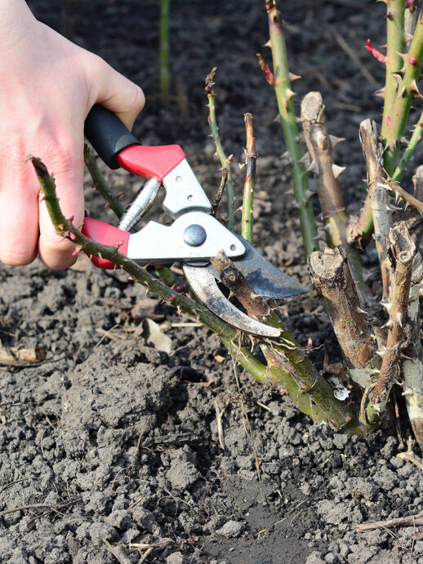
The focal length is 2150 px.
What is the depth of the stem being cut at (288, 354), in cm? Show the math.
Opposite edges: (217, 255), (361, 433)
Real size ≈ 11.0 cm
Size in pixels = √((361 - 217)² + (433 - 255)²) = 229 px
Distance from the camera = focal length · real size / size in pixels = 2150 · 11.0 / 229 = 103.3 cm
